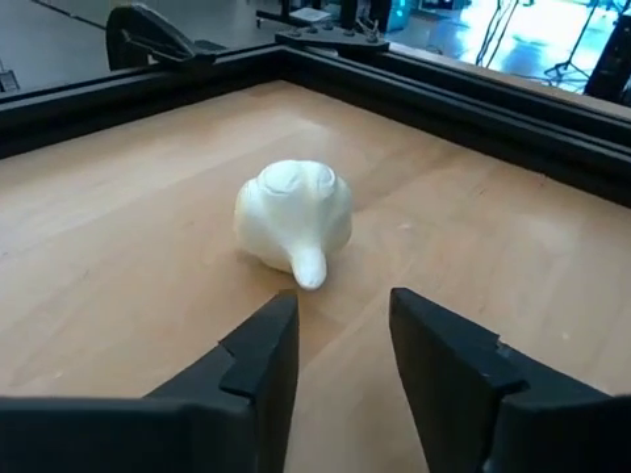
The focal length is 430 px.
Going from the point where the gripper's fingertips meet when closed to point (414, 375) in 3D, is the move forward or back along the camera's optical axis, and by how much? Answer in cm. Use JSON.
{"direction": "back", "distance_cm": 2.1}

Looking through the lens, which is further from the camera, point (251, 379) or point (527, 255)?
point (527, 255)

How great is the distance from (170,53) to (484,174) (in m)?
0.17

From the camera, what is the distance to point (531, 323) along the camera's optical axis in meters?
0.12

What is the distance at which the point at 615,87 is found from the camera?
9.214 ft

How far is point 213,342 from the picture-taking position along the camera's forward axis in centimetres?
10.5

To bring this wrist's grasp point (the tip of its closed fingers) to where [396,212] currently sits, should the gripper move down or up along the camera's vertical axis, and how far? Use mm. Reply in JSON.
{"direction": "up", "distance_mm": 29}

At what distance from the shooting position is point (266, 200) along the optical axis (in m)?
0.12

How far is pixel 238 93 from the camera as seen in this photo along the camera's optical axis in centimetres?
24.3

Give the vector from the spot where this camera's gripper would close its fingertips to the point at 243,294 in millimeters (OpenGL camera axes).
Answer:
(-27, 4, -10)

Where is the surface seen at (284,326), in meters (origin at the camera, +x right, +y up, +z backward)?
(-0.006, -0.017, -0.082)

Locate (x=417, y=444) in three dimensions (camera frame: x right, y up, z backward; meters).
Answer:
(0.022, -0.044, -0.091)

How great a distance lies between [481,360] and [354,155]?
5.48 inches

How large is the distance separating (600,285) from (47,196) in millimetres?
187

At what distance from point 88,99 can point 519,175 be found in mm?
201

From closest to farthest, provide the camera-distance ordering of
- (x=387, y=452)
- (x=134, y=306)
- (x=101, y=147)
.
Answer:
(x=387, y=452)
(x=134, y=306)
(x=101, y=147)

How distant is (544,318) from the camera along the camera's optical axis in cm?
12.4

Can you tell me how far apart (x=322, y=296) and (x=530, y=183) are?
0.407 ft

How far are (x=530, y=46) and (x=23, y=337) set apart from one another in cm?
410.1

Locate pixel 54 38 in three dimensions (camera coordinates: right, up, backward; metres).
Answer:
(-1.794, 1.360, -2.863)

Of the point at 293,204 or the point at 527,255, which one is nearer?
the point at 293,204

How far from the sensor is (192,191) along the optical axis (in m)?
0.16

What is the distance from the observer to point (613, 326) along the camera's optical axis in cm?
12.3

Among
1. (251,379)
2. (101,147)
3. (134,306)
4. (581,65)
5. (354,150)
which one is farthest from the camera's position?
(581,65)

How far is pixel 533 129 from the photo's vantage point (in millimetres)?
206

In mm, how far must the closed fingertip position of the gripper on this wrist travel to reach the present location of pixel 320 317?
9

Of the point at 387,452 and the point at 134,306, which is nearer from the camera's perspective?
the point at 387,452
